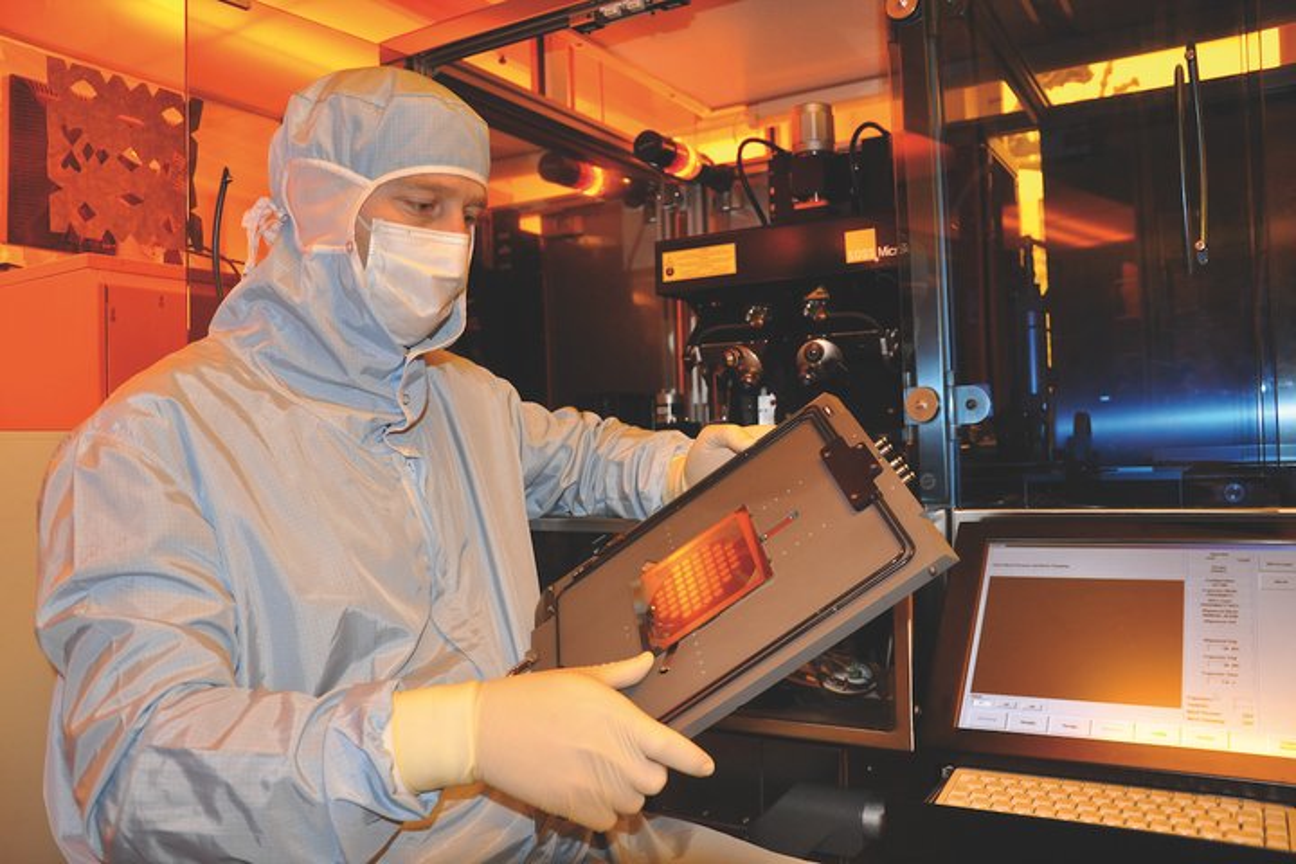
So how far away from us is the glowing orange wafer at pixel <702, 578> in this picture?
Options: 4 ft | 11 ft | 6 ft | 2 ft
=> 4 ft
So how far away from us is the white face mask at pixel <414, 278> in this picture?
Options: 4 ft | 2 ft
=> 4 ft
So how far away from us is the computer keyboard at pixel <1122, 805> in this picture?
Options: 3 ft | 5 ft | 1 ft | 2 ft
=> 3 ft
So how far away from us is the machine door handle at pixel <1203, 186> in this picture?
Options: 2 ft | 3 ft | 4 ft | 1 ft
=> 4 ft
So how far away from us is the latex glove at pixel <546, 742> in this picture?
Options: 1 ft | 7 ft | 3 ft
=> 3 ft
